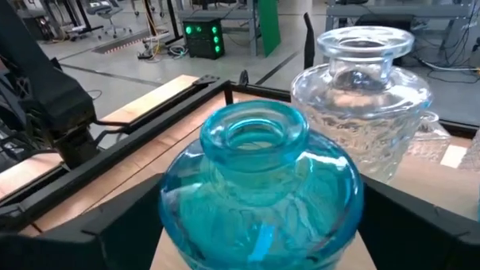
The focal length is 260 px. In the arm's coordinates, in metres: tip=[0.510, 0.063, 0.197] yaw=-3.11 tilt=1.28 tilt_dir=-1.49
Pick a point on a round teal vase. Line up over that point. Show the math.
Round teal vase: at (260, 190)
Spot straight below the gripper: (264, 184)
Gap right in the image ≈ 0.000 m
Gap up in the image ≈ -0.024 m
Image right, in the arm's axes = (cos(yaw), sin(yaw)) = (cos(-3.11), sin(-3.11)) = (-1.000, -0.032)
Image up, in the arm's axes = (-sin(yaw), cos(yaw)) = (0.032, -1.000)
Move = gap right * image right + gap up * image up = 0.000 * (-1.000, -0.032) + (-0.024) * (0.032, -1.000) = (-0.001, 0.024) m
Goal = tip + move = (0.510, 0.063) + (-0.001, 0.024) = (0.509, 0.087) m
Length of the move = sqrt((-0.001)^2 + 0.024^2) = 0.024 m
Already lined up (within 0.02 m)? 0.024 >= 0.02, so no
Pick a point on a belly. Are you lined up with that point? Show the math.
Belly: at (172, 210)
Spot straight below the gripper: (264, 184)
Gap right in the image ≈ -0.028 m
Gap up in the image ≈ -0.025 m
Image right, in the arm's axes = (cos(yaw), sin(yaw)) = (cos(-3.11), sin(-3.11)) = (-1.000, -0.032)
Image up, in the arm's axes = (-sin(yaw), cos(yaw)) = (0.032, -1.000)
Move = gap right * image right + gap up * image up = -0.028 * (-1.000, -0.032) + (-0.025) * (0.032, -1.000) = (0.027, 0.026) m
Goal = tip + move = (0.510, 0.063) + (0.027, 0.026) = (0.537, 0.089) m
Length of the move = sqrt(0.027^2 + 0.026^2) = 0.037 m
Lined up (within 0.02 m)? 0.037 >= 0.02, so no
